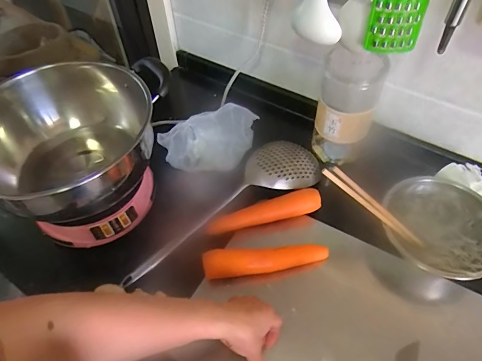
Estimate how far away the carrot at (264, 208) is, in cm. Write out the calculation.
Edges: (208, 226), (321, 197)
Real span ≈ 19.5 cm
Span in pixels = √((321 - 208)² + (226 - 197)²) = 117 px
Focal length ≈ 360 px
Distance = focal length × real span / span in pixels = 360 × 19.5 / 117 = 60.0 cm
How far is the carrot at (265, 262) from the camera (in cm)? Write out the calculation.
Edges: (203, 265), (328, 254)
Real span ≈ 19.1 cm
Span in pixels = √((328 - 203)² + (265 - 254)²) = 125 px
Distance = focal length × real span / span in pixels = 360 × 19.1 / 125 = 55.0 cm
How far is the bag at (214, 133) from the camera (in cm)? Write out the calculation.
Edges: (167, 151), (259, 118)
Real span ≈ 18.5 cm
Span in pixels = √((259 - 167)² + (151 - 118)²) = 98 px
Distance = focal length × real span / span in pixels = 360 × 18.5 / 98 = 68.0 cm
